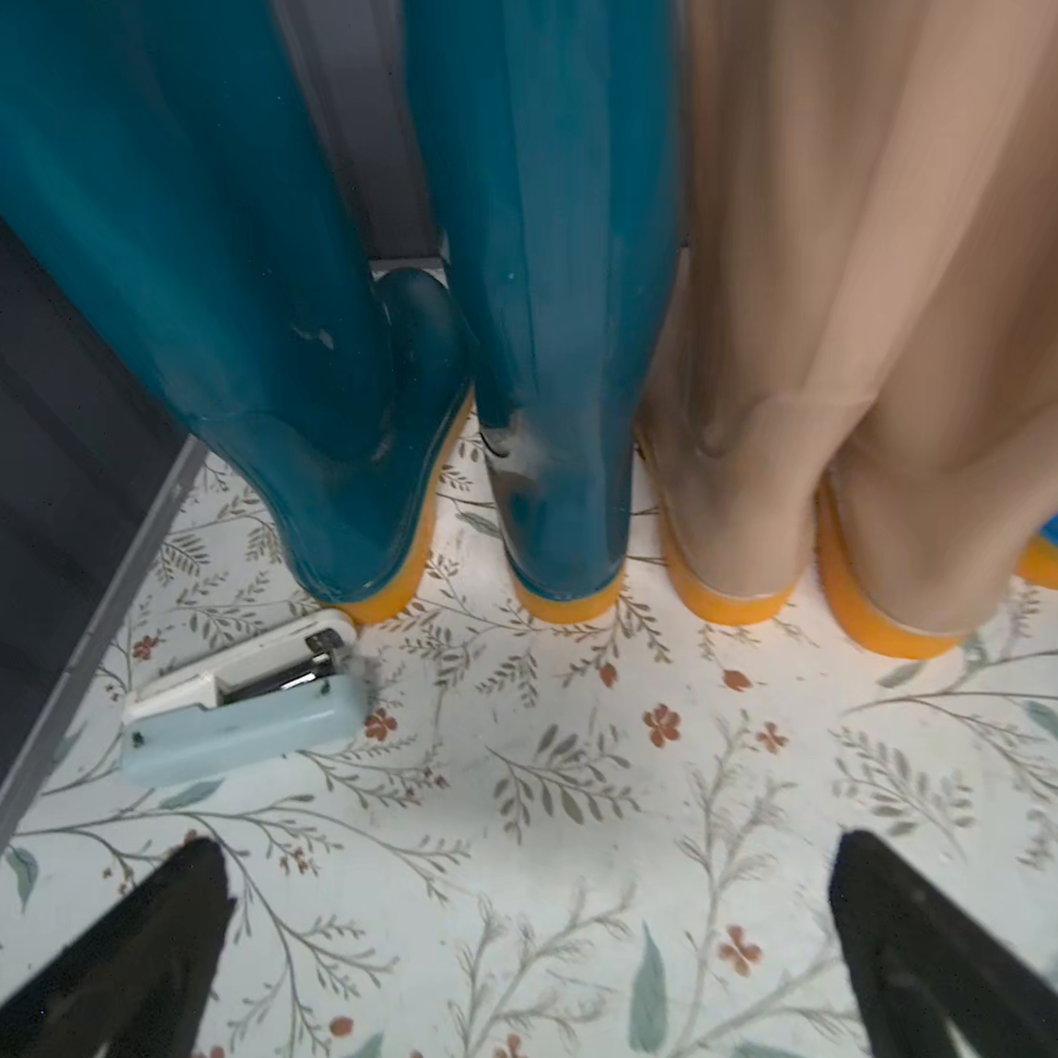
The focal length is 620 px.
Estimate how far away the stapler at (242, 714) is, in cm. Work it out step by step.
Real size ≈ 4.9 cm
Edge pixels: (223, 649), (256, 762)
Size in the image = √((256 − 223)² + (762 − 649)²) = 118 px
Distance = focal length × real size / size in the image = 620 × 4.9 / 118 = 25.7 cm
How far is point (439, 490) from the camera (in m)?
0.358
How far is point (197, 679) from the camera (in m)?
0.276
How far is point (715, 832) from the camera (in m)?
0.243
